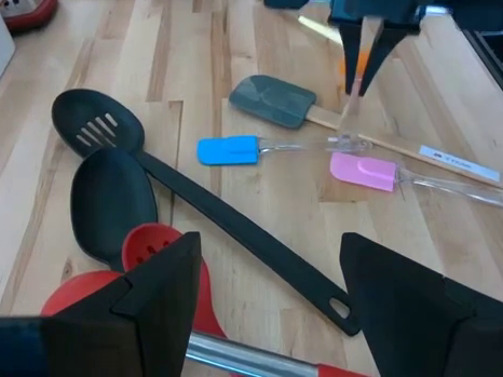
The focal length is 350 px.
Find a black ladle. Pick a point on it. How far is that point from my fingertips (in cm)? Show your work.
Where the fingertips would meet: pixel (273, 246), depth ≈ 11.0 cm
Black ladle: pixel (102, 203), depth ≈ 29.6 cm
Forward = object depth - fingertip depth = 29.6 - 11.0 = 18.6 cm
Right of the fingertips ≈ -12.8 cm
Down from the fingertips ≈ -0.4 cm
Distance = sqrt(forward^2 + right^2 + down^2) = sqrt(18.6^2 + (-12.8)^2 + (-0.4)^2) = 22.6 cm
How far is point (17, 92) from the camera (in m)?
0.412
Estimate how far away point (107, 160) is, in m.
0.307
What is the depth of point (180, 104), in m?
0.392
